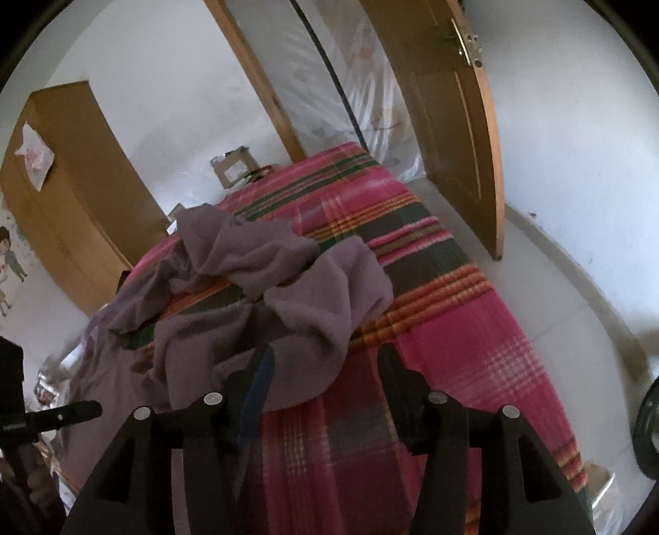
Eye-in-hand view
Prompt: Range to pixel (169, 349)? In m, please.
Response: It's about 0.128 m away.

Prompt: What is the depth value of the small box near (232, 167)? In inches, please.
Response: Roughly 48.3 in.

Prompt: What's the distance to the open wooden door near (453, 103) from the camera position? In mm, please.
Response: The open wooden door near (453, 103) sits about 746 mm away.

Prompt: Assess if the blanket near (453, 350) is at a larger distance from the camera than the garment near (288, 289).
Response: No.

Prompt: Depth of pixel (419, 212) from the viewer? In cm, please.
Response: Roughly 24.0 cm.

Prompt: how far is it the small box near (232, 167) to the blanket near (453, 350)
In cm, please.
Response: Roughly 141.8 cm.

